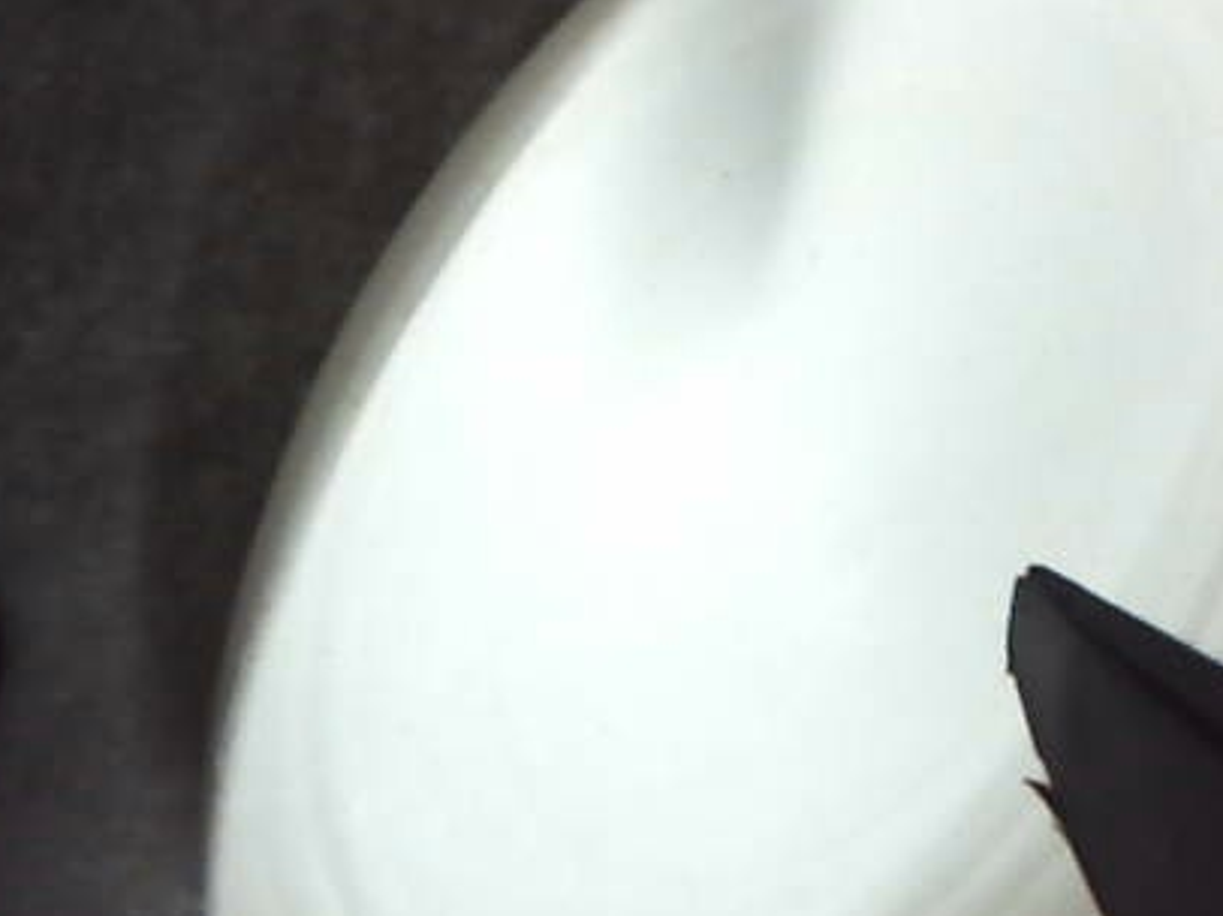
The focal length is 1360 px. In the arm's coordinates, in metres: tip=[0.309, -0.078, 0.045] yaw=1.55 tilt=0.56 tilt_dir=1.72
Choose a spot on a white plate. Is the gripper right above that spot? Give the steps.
White plate: at (959, 221)
Going straight down, the gripper lands at: (425, 536)
Offset right in the picture ≈ 0.080 m
Offset up in the picture ≈ 0.023 m
Picture right, in the arm's axes = (cos(yaw), sin(yaw)) = (cos(1.55), sin(1.55)) = (0.021, 1.000)
Picture up, in the arm's axes = (-sin(yaw), cos(yaw)) = (-1.000, 0.021)
Move = offset right × picture right + offset up × picture up = 0.080 × (0.021, 1.000) + 0.023 × (-1.000, 0.021) = (-0.021, 0.080) m
Goal = tip + move = (0.309, -0.078) + (-0.021, 0.080) = (0.288, 0.002) m
Length of the move = √((-0.021)² + 0.080²) = 0.083 m
Lined up (within 0.02 m)? 0.083 ≥ 0.02, so no
